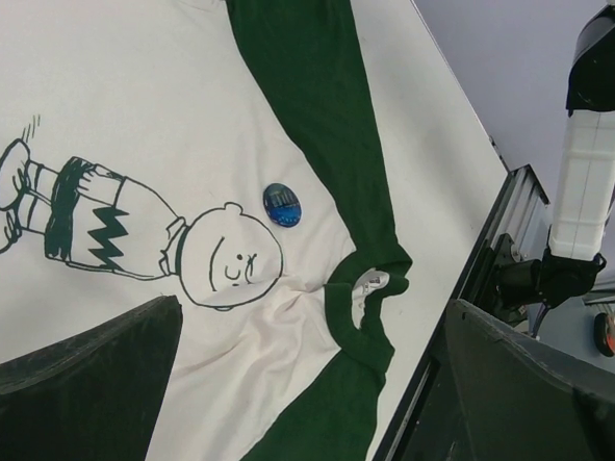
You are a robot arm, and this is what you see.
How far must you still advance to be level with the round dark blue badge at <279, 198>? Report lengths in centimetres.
22.4 cm.
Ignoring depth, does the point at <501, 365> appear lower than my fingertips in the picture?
Yes.
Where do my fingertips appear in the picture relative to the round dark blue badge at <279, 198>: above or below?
Below.
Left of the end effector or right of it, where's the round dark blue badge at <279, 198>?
Left.
